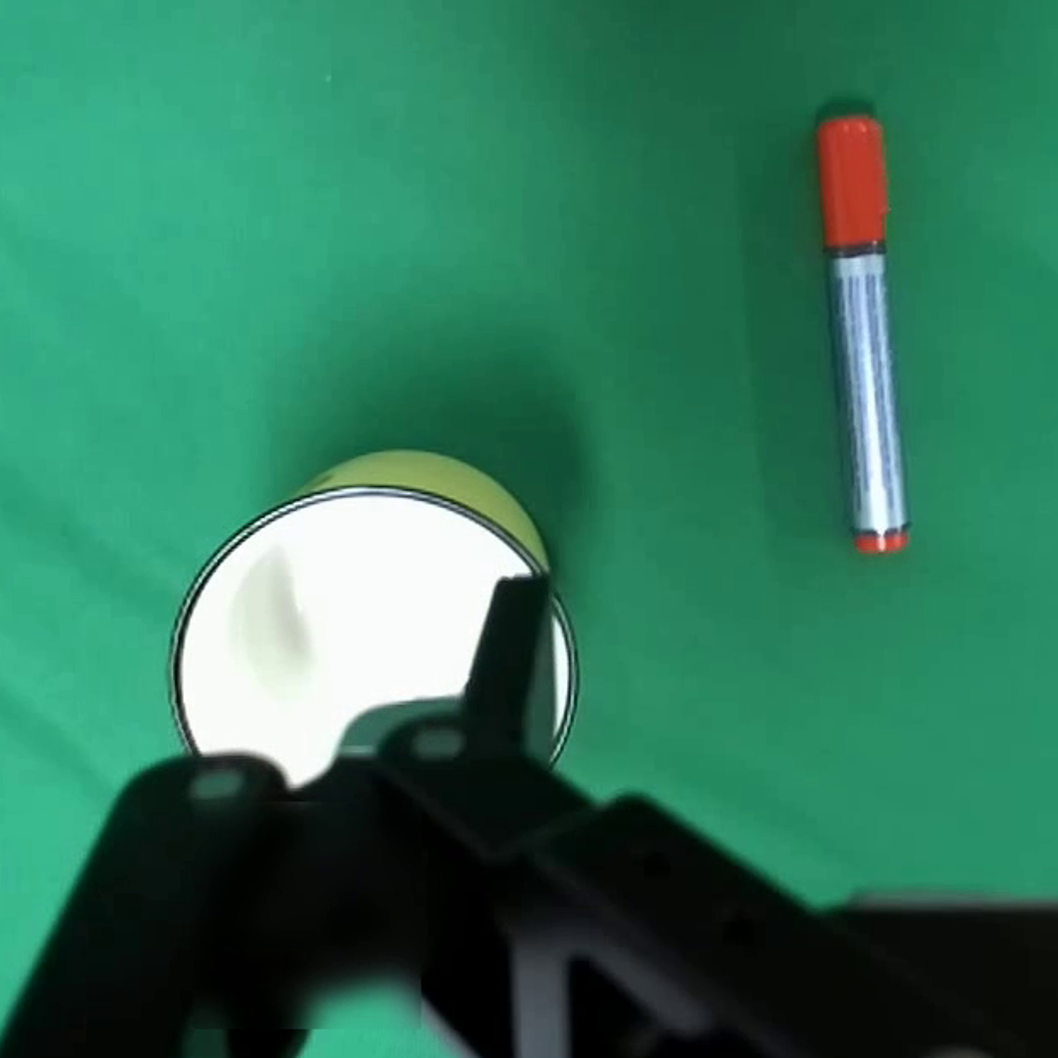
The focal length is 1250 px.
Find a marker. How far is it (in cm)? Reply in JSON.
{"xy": [849, 135], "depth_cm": 36.0}
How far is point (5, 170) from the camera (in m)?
0.349
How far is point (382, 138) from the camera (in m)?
0.358
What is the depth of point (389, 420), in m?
0.374
